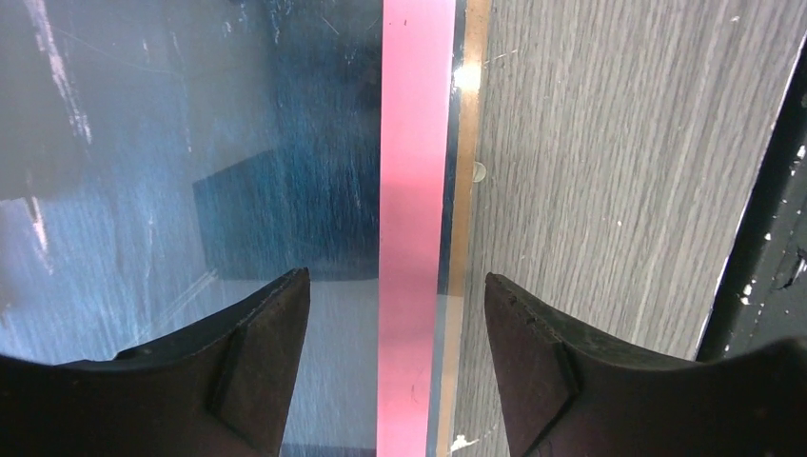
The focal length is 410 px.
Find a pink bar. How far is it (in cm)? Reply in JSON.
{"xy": [419, 19], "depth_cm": 12.0}
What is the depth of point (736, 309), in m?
0.173
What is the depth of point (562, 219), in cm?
16.1
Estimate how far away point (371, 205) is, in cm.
15.9
